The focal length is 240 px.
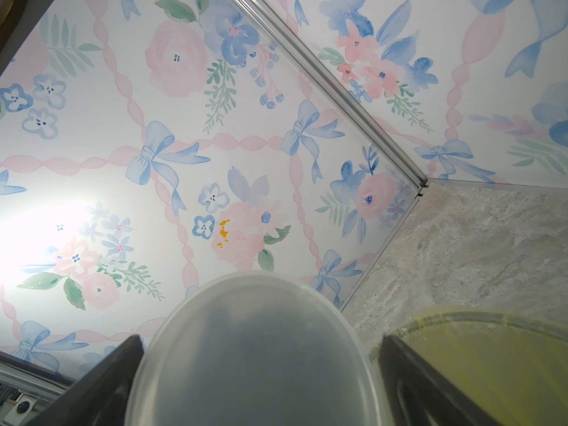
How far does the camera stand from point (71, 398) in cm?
6.1

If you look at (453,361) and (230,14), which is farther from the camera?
(230,14)

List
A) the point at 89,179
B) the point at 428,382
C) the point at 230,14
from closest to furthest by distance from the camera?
the point at 428,382 → the point at 89,179 → the point at 230,14

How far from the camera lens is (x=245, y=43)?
0.564 m

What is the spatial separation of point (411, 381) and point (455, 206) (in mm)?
668

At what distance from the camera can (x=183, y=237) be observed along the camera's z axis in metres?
0.584

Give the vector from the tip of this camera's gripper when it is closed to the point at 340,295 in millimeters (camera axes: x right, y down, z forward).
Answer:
(186, 199, 691)

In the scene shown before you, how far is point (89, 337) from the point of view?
1.878 ft

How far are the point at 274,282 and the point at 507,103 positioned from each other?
20.85 inches

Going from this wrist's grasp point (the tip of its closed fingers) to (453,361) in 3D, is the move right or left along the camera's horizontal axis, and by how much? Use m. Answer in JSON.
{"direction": "right", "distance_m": 0.163}

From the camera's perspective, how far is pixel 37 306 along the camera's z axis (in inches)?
20.47

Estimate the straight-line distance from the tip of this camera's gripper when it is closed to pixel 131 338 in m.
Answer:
0.053

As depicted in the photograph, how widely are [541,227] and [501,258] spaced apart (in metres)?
0.079

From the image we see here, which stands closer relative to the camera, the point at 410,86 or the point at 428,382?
the point at 428,382

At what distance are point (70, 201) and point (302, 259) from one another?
0.586m

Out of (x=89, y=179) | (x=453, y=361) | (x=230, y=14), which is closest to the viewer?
(x=453, y=361)

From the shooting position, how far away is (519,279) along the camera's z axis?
0.449 metres

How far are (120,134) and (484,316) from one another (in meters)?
0.647

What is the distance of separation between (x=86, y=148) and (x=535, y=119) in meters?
0.826

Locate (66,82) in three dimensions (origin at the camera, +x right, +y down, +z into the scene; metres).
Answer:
(-0.440, -0.246, 0.451)

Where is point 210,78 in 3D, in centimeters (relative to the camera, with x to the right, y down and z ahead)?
(-17.5, -29.4, 54.8)

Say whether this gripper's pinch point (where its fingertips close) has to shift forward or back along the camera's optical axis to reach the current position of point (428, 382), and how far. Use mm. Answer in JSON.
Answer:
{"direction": "back", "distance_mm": 23}

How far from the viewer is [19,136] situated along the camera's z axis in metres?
0.438

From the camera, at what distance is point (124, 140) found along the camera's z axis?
503 mm

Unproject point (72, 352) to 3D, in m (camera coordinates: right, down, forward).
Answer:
(-0.542, 0.333, 0.571)

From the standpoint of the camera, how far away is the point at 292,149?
2.117 ft
